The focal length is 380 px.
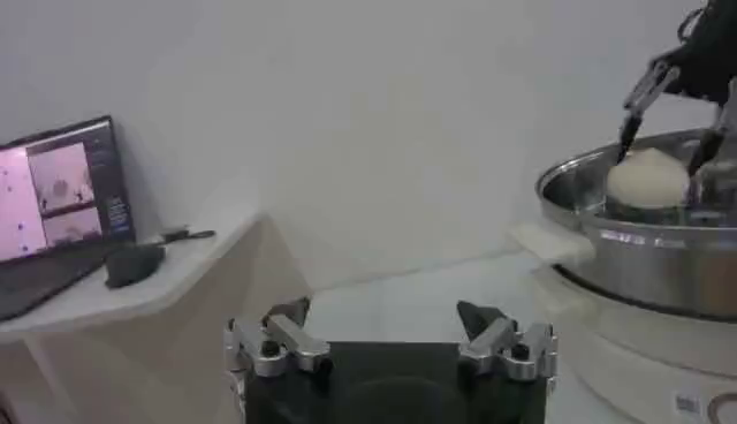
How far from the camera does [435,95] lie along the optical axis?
0.682 m

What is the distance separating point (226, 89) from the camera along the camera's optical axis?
71.7cm

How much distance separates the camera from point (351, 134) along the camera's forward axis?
2.355 feet

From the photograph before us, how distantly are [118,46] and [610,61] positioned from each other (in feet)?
2.911

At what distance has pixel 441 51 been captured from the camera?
659mm

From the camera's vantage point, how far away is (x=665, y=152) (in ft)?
1.534

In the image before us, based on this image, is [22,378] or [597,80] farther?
[22,378]

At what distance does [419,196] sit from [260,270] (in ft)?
1.225

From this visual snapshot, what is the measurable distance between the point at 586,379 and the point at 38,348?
1.194 meters

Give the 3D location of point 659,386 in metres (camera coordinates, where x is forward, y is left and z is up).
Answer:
(0.331, -0.254, -0.149)

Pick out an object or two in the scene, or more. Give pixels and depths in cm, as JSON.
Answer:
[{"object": "steamer", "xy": [645, 249], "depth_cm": 29.1}, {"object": "baozi", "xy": [647, 180], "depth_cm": 42.4}]

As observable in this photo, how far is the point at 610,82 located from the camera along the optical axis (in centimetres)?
64.4

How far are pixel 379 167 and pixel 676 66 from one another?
45.7cm

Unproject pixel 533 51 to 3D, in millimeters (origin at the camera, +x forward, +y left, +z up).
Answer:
(642, -279, 281)

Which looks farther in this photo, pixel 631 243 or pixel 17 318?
pixel 17 318

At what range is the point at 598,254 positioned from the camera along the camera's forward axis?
32.6 cm

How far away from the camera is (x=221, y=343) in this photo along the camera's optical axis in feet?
2.882

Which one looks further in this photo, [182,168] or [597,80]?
[182,168]
